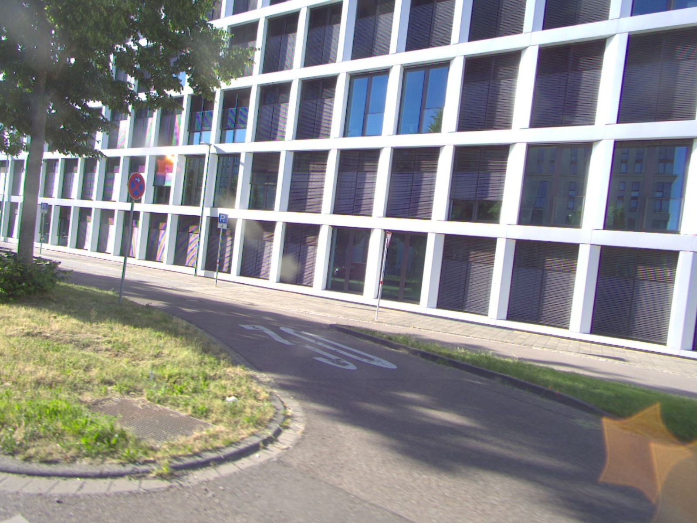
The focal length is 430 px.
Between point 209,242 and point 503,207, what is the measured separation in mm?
15719

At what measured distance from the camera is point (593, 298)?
14725mm

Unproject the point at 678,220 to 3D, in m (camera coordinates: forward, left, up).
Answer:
(13.91, -10.40, 1.25)

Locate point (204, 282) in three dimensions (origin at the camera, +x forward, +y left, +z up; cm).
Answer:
(2102, 714, -101)

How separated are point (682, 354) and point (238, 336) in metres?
13.3

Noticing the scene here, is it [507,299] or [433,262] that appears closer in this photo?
[507,299]

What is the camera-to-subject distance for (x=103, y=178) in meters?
29.3

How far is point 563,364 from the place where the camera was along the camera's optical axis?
10.6 meters

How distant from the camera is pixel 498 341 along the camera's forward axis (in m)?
13.1

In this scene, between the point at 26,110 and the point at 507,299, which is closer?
the point at 26,110

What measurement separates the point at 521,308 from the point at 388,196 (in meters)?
6.97

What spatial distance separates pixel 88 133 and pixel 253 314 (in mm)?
6158

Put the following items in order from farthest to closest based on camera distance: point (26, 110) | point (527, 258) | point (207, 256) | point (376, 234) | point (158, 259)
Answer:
point (158, 259) > point (207, 256) > point (376, 234) > point (527, 258) > point (26, 110)

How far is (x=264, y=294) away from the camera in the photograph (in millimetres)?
18571

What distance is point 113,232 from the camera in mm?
28014

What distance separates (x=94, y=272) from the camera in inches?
804

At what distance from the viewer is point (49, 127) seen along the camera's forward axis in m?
9.48

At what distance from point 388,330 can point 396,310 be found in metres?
5.13

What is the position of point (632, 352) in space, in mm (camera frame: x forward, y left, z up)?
(13605, -8852, -2733)

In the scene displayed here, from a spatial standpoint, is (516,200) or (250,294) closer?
(516,200)

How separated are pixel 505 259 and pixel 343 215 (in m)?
7.40

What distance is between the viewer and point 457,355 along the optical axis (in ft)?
29.9

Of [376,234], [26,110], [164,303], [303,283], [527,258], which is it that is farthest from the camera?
[303,283]
